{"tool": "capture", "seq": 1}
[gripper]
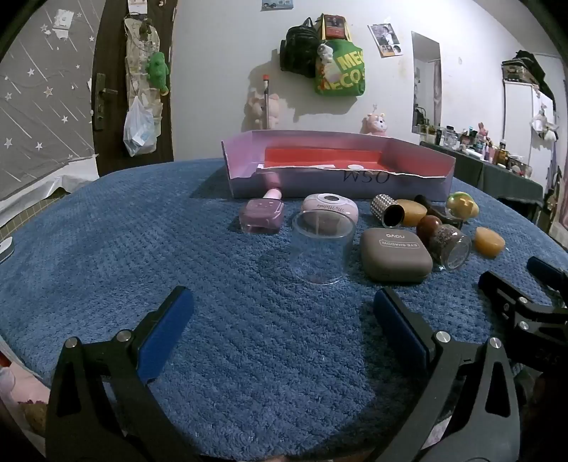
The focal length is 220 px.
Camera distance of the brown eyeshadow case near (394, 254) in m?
0.122 m

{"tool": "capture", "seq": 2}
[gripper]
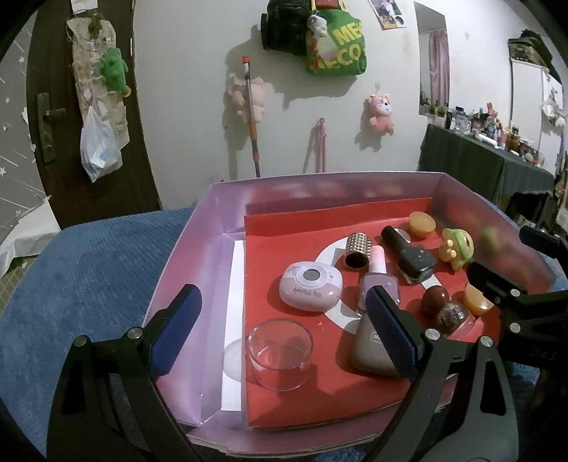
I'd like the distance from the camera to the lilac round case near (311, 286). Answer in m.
0.163 m

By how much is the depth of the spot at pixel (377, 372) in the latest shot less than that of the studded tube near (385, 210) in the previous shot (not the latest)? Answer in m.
0.070 m

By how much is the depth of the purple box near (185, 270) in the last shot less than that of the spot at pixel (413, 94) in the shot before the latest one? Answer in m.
1.042 m

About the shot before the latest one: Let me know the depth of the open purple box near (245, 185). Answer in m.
0.237 m

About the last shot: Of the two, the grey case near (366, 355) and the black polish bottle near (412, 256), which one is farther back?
The black polish bottle

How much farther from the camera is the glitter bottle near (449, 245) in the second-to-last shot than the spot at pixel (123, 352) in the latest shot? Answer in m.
0.071 m

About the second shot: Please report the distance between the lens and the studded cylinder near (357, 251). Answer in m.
0.193 m

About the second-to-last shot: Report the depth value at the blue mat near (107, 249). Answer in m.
0.151 m

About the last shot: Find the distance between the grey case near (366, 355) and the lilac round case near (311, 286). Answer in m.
0.068 m

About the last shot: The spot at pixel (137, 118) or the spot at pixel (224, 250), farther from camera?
The spot at pixel (137, 118)

